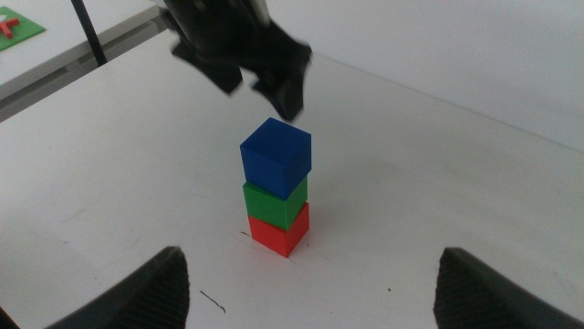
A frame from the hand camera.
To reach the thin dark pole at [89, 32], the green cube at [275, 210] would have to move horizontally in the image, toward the left.
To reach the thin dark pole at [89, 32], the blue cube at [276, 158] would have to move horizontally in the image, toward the left.
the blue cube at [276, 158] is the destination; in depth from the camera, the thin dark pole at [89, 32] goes closer
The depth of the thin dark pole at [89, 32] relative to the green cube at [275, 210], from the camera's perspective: farther.
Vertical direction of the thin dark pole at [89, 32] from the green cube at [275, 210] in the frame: up
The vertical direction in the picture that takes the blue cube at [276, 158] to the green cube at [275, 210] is down.
